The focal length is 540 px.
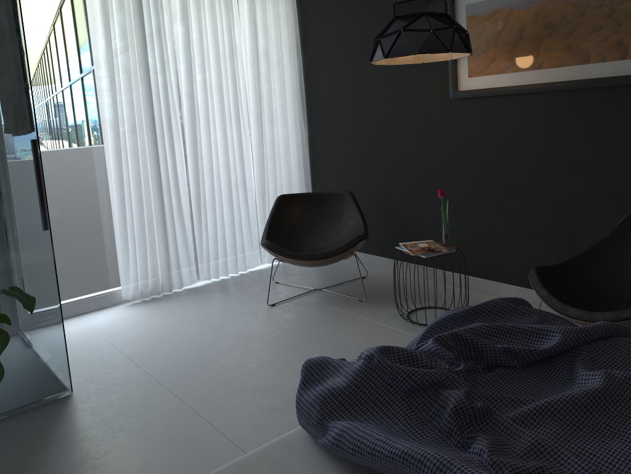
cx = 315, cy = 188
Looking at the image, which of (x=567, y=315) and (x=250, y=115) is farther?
(x=250, y=115)

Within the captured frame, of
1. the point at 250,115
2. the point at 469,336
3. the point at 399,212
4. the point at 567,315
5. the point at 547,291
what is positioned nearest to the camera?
the point at 469,336

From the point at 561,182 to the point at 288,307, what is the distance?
1919mm

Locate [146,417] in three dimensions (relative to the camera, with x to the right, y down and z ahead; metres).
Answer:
(-0.76, 1.03, 2.45)

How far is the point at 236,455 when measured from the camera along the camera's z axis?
6.97ft

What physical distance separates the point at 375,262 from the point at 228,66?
2016 mm

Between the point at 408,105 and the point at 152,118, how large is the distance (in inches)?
74.7

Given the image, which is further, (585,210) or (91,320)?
(91,320)

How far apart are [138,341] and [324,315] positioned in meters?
1.16

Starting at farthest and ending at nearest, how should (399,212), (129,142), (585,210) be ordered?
(399,212), (129,142), (585,210)

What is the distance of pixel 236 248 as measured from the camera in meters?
4.57

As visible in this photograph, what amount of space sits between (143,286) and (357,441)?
322 cm

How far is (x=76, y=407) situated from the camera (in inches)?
102

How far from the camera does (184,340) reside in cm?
328

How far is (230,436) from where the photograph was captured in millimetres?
2260

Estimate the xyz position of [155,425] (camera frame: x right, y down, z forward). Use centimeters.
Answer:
(-70, 103, 238)

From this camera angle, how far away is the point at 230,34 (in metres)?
4.40

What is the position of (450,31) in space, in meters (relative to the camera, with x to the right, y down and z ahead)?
(0.73, -0.85, 2.94)

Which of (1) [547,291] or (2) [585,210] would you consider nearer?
(1) [547,291]

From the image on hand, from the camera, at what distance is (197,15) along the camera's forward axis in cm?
423

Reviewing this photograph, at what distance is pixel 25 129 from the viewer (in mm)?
2521

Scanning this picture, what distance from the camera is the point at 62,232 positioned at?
12.6 feet

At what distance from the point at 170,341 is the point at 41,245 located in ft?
3.43
